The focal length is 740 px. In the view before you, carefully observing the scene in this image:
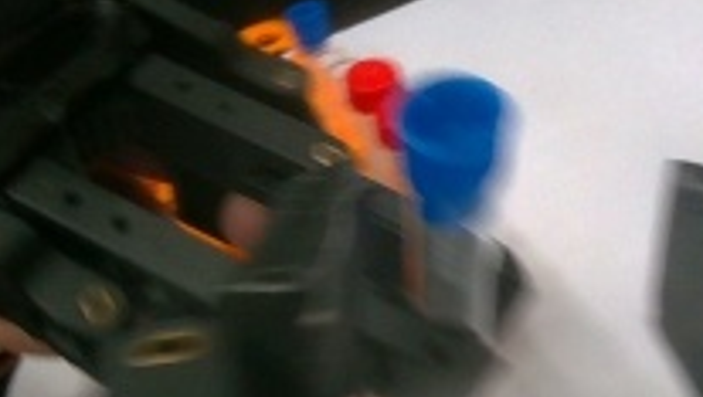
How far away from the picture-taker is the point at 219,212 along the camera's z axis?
0.169 m

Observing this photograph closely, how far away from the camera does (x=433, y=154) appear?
108mm

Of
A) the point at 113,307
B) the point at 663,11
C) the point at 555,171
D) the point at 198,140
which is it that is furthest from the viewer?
the point at 663,11

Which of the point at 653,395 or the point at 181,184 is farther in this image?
the point at 653,395

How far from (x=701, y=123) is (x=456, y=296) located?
305mm

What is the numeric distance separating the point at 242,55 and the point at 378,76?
104 millimetres

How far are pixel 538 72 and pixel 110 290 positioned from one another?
0.355m

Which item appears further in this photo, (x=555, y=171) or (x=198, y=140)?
(x=555, y=171)

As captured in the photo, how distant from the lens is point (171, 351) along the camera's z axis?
0.231 feet

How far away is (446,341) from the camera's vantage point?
0.126 m

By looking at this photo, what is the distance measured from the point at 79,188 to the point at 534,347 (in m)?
0.217

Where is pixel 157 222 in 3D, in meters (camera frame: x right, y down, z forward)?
(-0.034, 0.004, 0.136)

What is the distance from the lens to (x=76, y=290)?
13.1cm

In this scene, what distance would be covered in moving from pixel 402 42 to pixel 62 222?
38.9 centimetres

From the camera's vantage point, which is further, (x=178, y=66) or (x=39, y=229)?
(x=178, y=66)

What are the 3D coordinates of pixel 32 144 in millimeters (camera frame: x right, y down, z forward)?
(-58, -10, 143)

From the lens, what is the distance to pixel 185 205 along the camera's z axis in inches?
6.83

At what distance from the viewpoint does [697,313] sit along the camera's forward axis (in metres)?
0.087

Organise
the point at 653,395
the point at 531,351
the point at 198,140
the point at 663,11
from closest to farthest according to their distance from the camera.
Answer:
the point at 198,140, the point at 653,395, the point at 531,351, the point at 663,11

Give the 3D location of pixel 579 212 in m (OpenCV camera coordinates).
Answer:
(0.112, 0.007, 0.351)

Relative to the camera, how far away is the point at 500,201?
1.210 ft

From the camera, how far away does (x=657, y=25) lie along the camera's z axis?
44.7cm

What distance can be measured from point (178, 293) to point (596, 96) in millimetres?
336
